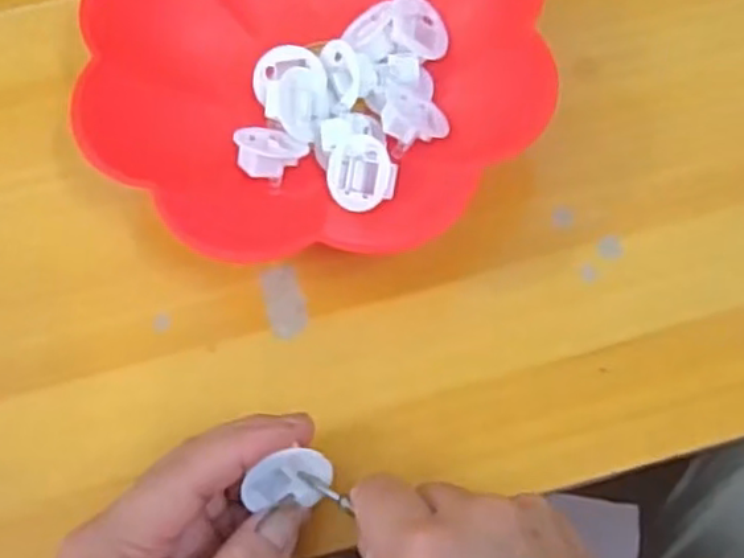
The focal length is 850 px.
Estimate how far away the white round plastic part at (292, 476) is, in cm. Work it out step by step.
Edges: (239, 487), (334, 472)
Real size ≈ 3.5 cm
Size in pixels = √((334 − 239)² + (487 − 472)²) = 96 px
Depth = focal length × real size / size in pixels = 850 × 3.5 / 96 = 31.0 cm
